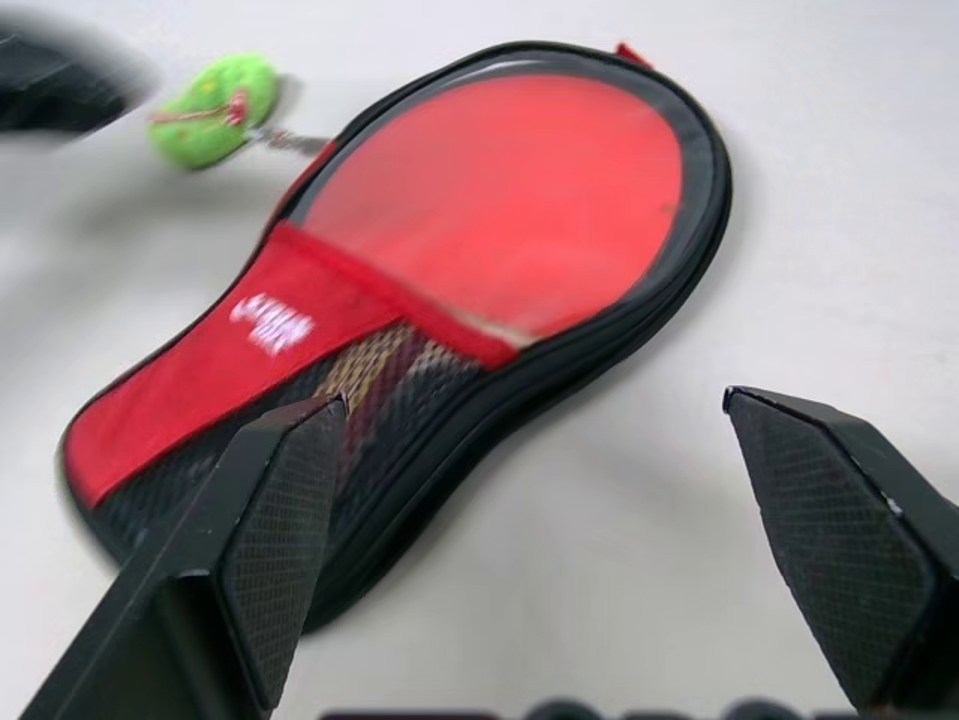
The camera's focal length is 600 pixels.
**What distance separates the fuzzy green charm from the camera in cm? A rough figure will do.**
30 cm

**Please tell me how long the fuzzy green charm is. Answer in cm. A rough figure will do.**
8 cm

